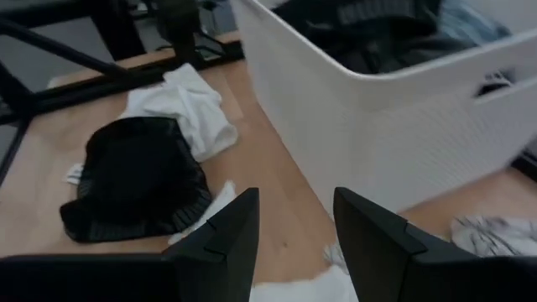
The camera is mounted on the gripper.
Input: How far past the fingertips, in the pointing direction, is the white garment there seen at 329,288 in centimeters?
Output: 10.3
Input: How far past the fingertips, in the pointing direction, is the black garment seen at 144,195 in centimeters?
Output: 22.1
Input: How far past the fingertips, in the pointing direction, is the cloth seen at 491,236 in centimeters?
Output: 11.0
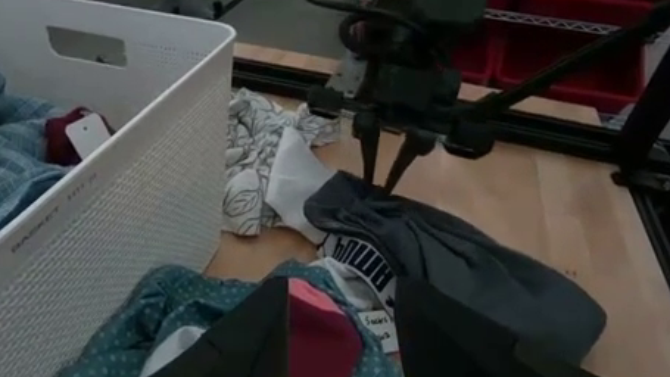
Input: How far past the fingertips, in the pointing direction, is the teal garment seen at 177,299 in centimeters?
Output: 19.5
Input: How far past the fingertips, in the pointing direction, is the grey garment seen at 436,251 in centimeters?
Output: 27.6
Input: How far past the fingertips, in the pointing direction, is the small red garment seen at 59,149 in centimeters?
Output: 23.3
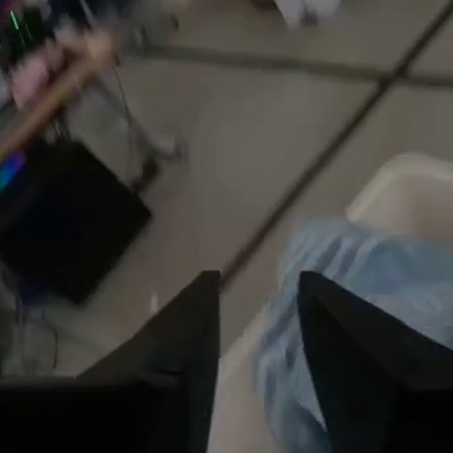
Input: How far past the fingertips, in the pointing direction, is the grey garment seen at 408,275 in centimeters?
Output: 19.8
